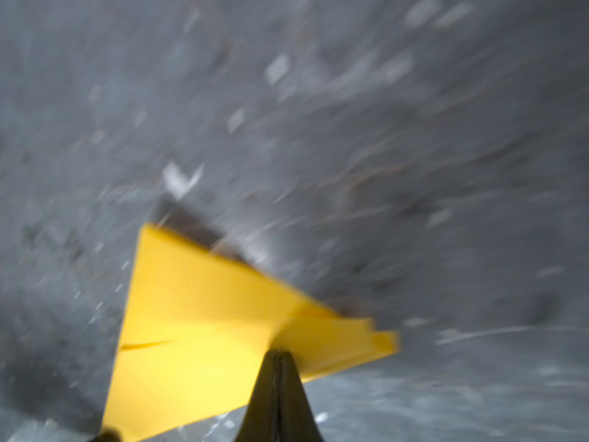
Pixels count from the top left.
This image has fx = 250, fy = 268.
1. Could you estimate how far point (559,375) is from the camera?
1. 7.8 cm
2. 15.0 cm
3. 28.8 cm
1. 7.8 cm
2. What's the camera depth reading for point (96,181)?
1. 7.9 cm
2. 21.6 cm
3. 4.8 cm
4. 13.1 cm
1. 7.9 cm
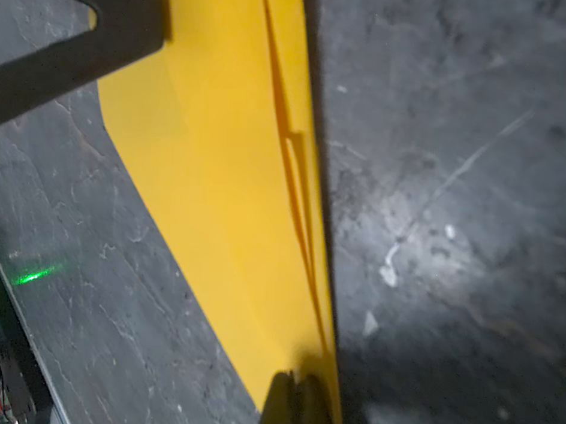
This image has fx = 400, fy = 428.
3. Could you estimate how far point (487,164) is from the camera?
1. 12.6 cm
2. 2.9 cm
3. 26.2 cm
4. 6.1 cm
4. 6.1 cm
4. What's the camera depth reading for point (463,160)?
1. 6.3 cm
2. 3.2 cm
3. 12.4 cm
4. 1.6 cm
1. 6.3 cm
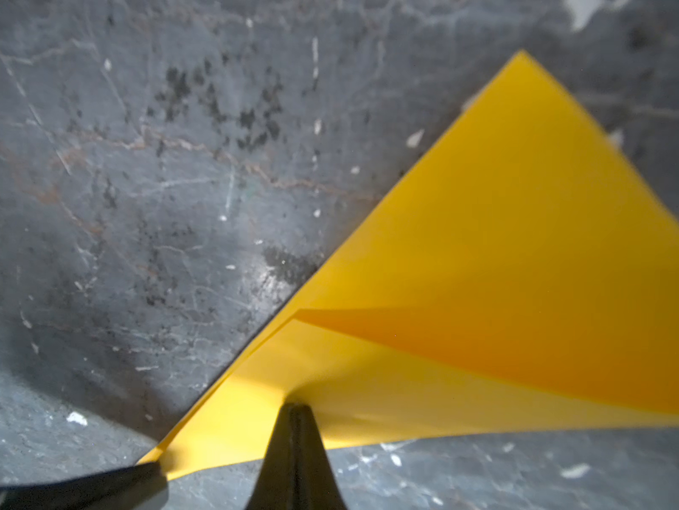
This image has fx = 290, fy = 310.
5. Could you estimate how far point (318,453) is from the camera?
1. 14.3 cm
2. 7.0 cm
2. 7.0 cm
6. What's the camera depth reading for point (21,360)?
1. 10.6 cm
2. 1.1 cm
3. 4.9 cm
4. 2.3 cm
1. 10.6 cm
